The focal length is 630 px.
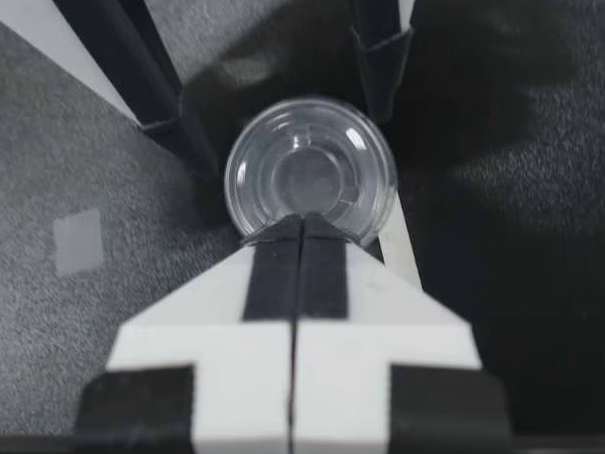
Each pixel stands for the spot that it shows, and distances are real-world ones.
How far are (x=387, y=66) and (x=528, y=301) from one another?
78 millimetres

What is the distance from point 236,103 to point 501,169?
91mm

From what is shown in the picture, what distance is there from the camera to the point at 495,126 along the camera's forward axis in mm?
195

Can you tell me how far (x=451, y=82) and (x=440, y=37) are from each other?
17mm

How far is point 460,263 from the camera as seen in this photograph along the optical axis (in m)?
0.19

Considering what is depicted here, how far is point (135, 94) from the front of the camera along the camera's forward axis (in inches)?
5.70

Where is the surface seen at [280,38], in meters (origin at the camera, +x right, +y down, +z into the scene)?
(-0.008, -0.066, 0.222)

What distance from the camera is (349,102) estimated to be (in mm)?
208

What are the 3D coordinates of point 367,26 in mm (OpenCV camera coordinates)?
(15, -46, 146)

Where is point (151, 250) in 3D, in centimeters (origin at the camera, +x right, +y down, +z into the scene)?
(-5.1, 0.8, 21.4)

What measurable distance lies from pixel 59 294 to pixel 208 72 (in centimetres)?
9.4

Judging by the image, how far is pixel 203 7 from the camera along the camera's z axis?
23.3 cm

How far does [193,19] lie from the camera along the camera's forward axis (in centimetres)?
23.3

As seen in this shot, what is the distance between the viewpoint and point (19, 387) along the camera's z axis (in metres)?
0.21

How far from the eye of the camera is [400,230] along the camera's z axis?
7.60 inches

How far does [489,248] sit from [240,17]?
120 mm

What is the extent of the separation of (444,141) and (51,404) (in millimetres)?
155

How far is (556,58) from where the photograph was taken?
0.641 feet
